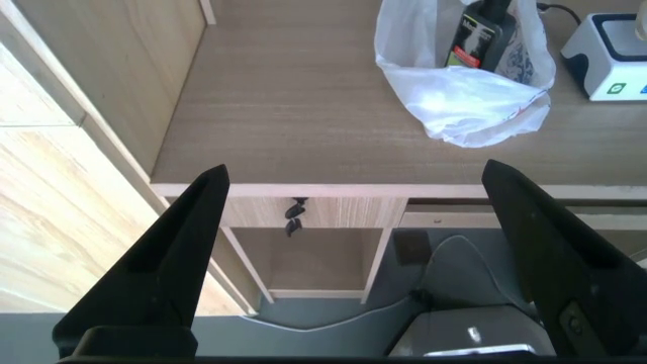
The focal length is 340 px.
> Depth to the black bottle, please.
Roughly 0.403 m.
